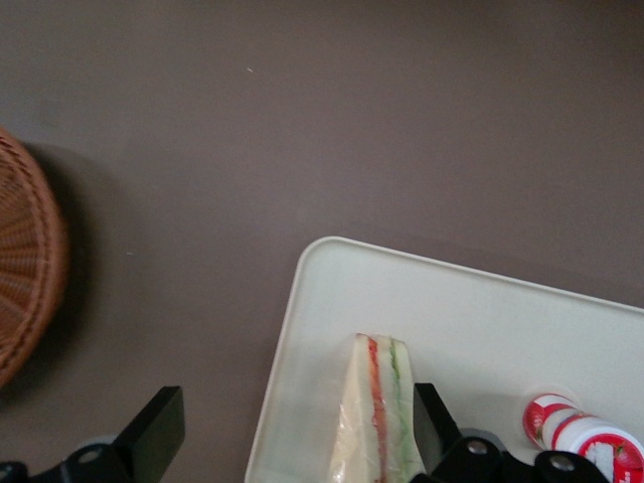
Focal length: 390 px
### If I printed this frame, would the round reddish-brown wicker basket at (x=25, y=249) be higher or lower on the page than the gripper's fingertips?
higher

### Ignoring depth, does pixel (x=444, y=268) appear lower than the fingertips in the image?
no

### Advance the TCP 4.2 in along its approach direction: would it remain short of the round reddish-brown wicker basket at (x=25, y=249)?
yes

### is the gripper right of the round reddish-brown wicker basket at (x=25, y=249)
yes

